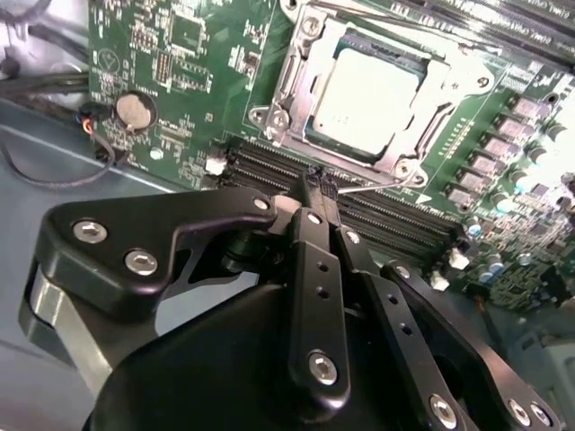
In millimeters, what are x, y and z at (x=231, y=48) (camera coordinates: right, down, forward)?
(-27, -81, 173)

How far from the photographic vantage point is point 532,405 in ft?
0.27

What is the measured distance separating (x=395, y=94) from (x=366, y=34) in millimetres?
30

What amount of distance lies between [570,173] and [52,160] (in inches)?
11.22

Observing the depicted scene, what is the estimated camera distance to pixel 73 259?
65mm

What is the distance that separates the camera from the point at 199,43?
0.17m

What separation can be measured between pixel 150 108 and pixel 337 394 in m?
0.18

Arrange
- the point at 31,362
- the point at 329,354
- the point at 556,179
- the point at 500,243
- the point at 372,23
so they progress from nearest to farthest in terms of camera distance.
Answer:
1. the point at 329,354
2. the point at 31,362
3. the point at 372,23
4. the point at 556,179
5. the point at 500,243

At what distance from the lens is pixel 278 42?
0.17 metres

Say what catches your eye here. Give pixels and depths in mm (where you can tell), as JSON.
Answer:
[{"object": "thin wire locking lever", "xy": [369, 187]}, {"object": "closed cpu cover", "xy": [415, 134], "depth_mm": 175}]

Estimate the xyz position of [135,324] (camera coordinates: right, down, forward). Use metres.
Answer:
(-0.030, 0.022, 0.069)

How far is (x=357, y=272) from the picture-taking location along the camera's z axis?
10.6cm

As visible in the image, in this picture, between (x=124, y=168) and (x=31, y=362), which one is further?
(x=124, y=168)

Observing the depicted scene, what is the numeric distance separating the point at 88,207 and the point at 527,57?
0.588 feet

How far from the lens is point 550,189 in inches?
7.24

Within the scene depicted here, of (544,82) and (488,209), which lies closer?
(544,82)

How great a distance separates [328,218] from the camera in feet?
0.43

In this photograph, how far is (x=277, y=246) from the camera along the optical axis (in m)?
0.11
